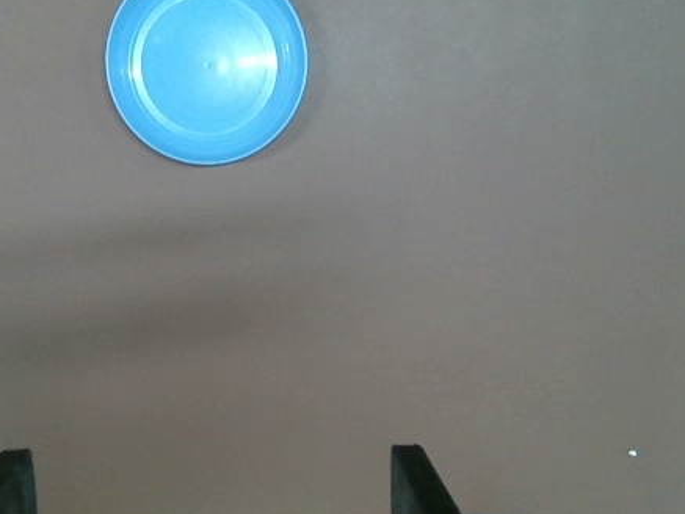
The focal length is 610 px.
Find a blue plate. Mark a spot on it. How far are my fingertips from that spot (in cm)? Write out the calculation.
Where the fingertips would meet: pixel (214, 455), depth ≈ 16.4 cm
Blue plate: pixel (207, 43), depth ≈ 60.3 cm
Forward = object depth - fingertip depth = 60.3 - 16.4 = 43.9 cm
Right of the fingertips ≈ -3.6 cm
Down from the fingertips ≈ -25.0 cm
Straight-line distance = √(forward² + right² + down²) = √(43.9² + (-3.6)² + (-25.0)²) = 50.6 cm
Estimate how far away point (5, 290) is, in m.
0.667
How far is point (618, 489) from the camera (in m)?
0.686
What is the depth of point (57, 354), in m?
0.679
